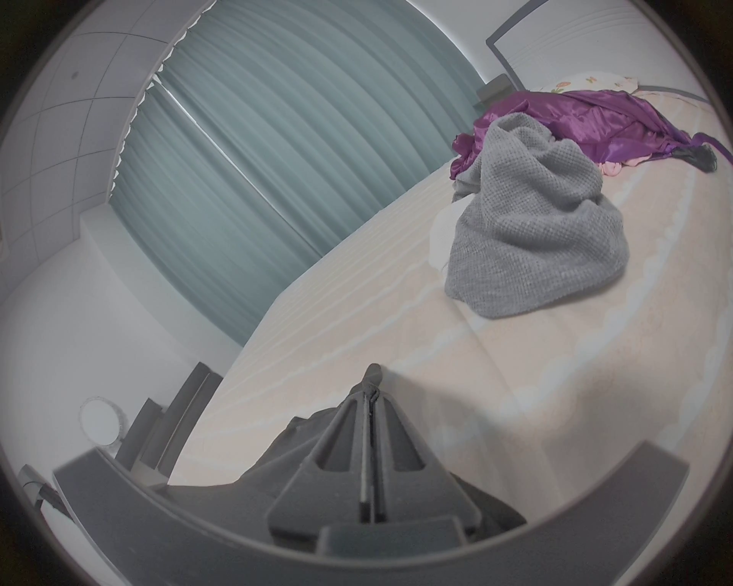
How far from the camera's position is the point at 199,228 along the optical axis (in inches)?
54.28

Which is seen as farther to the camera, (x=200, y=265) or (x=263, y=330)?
(x=200, y=265)

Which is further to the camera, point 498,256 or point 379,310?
point 379,310

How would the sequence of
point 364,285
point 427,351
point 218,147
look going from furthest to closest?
point 218,147 > point 364,285 > point 427,351

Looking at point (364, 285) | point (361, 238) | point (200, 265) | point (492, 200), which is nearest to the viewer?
point (492, 200)

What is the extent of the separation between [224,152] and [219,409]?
161.0 cm

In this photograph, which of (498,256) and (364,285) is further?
(364,285)

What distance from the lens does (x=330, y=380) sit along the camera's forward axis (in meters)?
0.236

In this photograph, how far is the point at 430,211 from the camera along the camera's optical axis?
1.414 ft

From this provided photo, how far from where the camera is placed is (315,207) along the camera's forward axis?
128.1cm

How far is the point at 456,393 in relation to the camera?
0.125 m

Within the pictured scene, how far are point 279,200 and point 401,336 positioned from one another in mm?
1421

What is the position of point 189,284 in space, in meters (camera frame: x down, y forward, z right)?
(-0.102, 1.739, -1.968)

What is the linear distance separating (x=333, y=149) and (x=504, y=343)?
136.3 cm

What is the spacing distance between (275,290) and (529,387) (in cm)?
183.0

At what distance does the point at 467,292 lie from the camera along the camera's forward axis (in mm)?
157

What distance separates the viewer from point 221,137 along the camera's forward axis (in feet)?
3.209

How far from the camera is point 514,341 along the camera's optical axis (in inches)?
4.73

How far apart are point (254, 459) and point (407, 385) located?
249mm

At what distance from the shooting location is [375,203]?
4.097ft

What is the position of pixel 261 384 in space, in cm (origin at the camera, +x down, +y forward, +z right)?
(19.6, 37.0, -22.5)

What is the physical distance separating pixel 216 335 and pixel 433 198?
2719mm

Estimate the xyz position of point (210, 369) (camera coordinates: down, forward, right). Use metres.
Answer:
(0.865, 1.783, -1.758)
